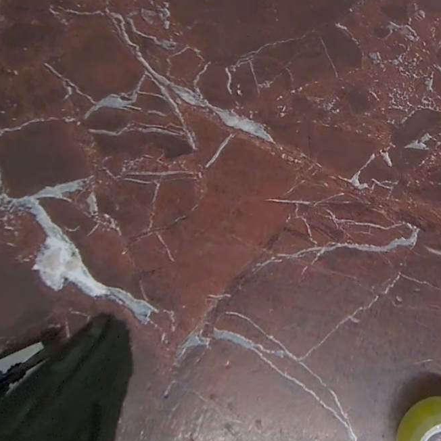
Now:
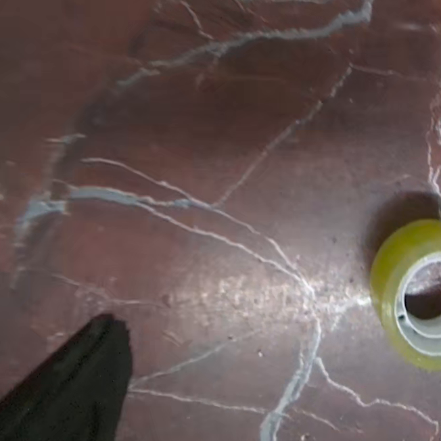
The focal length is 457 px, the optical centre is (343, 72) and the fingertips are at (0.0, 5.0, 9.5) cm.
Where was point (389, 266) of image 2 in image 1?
[411, 429]
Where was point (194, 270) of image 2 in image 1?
[280, 404]
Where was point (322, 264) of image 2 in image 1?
[364, 417]
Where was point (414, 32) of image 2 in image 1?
out of view
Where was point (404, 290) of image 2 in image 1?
out of view
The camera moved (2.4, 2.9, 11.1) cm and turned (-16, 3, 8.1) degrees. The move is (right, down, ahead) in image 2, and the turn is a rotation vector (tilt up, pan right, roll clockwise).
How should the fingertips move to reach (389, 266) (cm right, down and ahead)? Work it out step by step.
Same point in image 1: (411, 429)
Lens distortion: small, but non-square pixels can throw off triangulation
Depth ≈ 16.2 cm
Right of the camera ≈ 1.6 cm
Down from the camera ≈ 6.4 cm
From the fingertips = (right, down, depth) - fingertips = (1.6, 6.4, 16.2) - (0.0, 5.0, 9.5) = (1.6, 1.4, 6.7) cm
Between the fingers? no
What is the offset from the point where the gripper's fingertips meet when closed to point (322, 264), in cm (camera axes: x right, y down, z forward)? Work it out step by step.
Same point in image 1: (364, 417)
Lens distortion: small, but non-square pixels can throw off triangulation
Depth ≈ 17.1 cm
Right of the camera ≈ -0.8 cm
Down from the camera ≈ 6.7 cm
From the fingertips = (right, down, depth) - fingertips = (-0.8, 6.7, 17.1) - (0.0, 5.0, 9.5) = (-0.8, 1.7, 7.6) cm
Between the fingers? no
